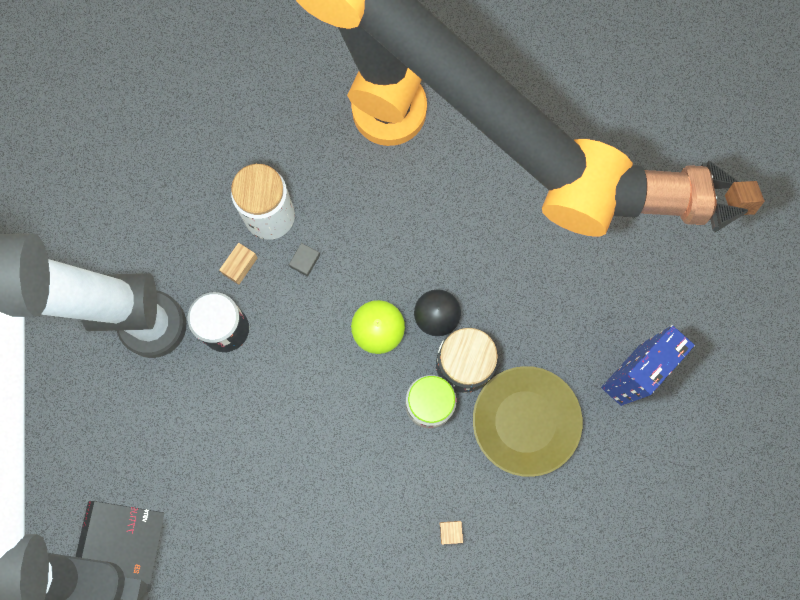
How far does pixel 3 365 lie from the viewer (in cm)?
88.6

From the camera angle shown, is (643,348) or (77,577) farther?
(643,348)

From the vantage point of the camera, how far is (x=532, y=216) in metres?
1.55

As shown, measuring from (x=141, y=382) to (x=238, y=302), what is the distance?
19.1cm

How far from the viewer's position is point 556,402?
148.3 cm

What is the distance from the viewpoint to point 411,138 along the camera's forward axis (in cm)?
156.4

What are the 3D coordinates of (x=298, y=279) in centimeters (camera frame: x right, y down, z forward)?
(-15.9, -3.2, 152.6)

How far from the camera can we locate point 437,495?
1.46 m

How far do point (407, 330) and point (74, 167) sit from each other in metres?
0.59

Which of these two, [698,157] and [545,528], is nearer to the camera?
[545,528]

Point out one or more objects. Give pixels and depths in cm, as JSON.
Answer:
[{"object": "jar", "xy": [430, 401], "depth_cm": 139.4}, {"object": "box", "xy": [648, 366], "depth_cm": 132.1}]

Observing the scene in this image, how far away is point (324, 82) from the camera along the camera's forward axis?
158.8 centimetres

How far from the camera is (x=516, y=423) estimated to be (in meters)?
1.48

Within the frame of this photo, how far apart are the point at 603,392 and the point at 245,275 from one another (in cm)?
58.3

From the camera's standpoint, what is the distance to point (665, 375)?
51.94 inches

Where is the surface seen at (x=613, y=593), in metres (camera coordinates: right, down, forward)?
(0.315, 0.433, 1.438)

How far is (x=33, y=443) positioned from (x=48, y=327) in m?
0.18
